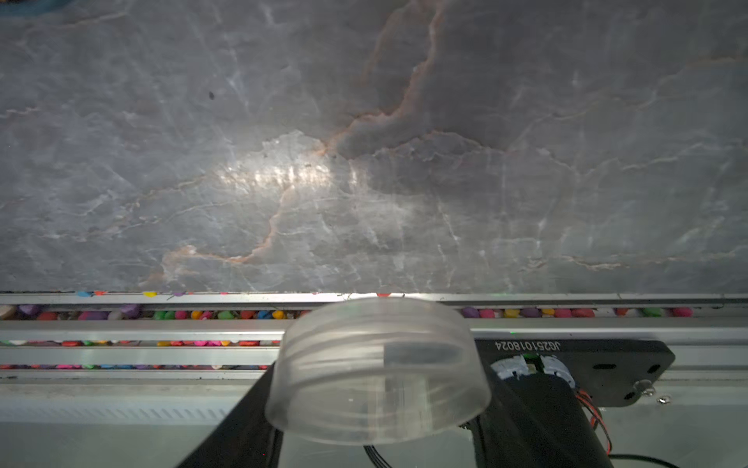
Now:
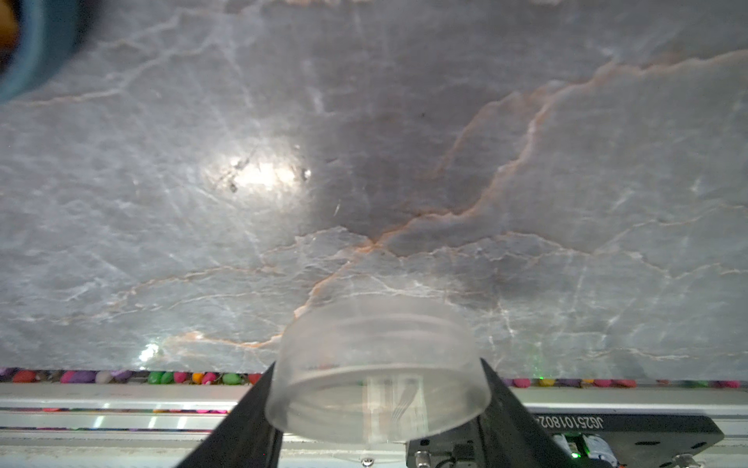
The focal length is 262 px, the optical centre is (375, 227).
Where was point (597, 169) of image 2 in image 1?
[491, 66]
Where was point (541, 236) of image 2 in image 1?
[461, 135]
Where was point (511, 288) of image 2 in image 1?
[446, 189]
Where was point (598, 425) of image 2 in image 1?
[556, 348]
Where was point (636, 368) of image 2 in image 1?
[577, 280]
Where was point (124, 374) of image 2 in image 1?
[134, 311]
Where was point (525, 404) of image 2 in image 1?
[488, 330]
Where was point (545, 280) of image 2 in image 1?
[474, 181]
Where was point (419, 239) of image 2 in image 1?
[362, 141]
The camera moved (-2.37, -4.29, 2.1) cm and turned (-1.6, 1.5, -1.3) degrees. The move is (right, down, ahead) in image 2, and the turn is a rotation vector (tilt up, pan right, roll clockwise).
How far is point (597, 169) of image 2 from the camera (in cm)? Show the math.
Same point in image 1: (491, 66)
Lens distortion: small, but non-square pixels can throw off triangulation
Depth by eye ≈ 7.9 cm
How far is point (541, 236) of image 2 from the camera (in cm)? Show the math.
Same point in image 1: (461, 135)
Lens distortion: small
With the camera's turn undone = (461, 135) rotated by (1.6, -1.5, 1.3) degrees = (456, 129)
Shift in y = 129 - 236 = -107 px
Pixels from centre = 129 - 227 = -98 px
Depth = (focal length × move down - pixels from centre × move ahead) / shift = (262 × (-4.29) - (-98) × 2.1) / (-107) = (-1123.98 - (-205.8)) / (-107) = -918.18 / (-107) = 8.6 cm
